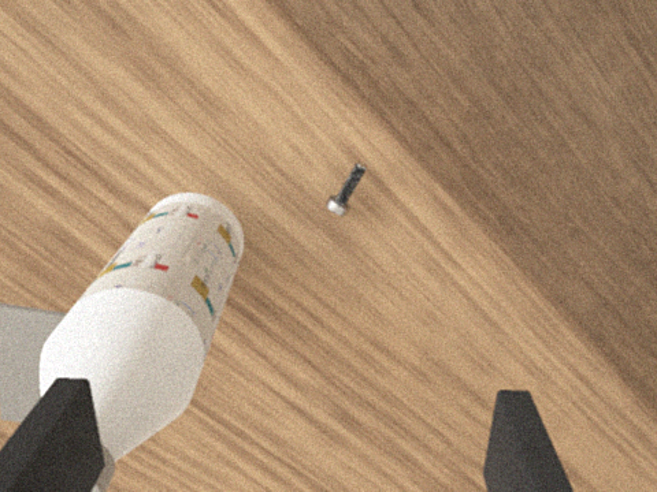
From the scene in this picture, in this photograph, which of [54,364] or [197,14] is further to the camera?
[197,14]

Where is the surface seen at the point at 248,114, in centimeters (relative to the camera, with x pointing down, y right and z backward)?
(-7.7, -4.6, -33.2)

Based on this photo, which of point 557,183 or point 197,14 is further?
point 557,183

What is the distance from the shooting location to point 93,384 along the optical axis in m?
0.211

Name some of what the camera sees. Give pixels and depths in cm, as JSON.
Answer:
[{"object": "bolt", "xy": [346, 192], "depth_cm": 34.0}, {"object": "bottle", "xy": [149, 321], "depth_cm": 23.3}]

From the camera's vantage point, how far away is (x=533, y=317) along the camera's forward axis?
0.389 metres

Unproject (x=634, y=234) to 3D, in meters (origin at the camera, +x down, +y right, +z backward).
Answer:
(-0.027, 0.716, -1.288)

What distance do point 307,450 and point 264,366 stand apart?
86 millimetres

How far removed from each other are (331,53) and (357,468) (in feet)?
2.895

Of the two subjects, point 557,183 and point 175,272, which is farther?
point 557,183

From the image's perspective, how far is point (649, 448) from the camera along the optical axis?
0.440 metres

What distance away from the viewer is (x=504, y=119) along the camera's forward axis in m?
1.180

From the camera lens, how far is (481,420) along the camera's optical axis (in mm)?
429

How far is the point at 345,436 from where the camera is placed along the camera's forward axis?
1.437ft

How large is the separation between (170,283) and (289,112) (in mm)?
128

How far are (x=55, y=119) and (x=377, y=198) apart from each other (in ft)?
0.632

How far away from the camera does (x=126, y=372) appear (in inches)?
8.58

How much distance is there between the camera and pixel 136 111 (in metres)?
0.333
